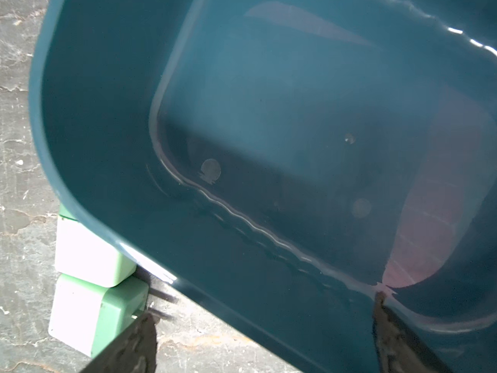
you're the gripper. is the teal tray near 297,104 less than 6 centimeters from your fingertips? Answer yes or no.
no
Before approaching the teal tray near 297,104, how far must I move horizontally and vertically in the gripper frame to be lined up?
1.8 centimeters to the right and 6.4 centimeters up
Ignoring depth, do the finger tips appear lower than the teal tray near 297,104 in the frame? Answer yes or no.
yes
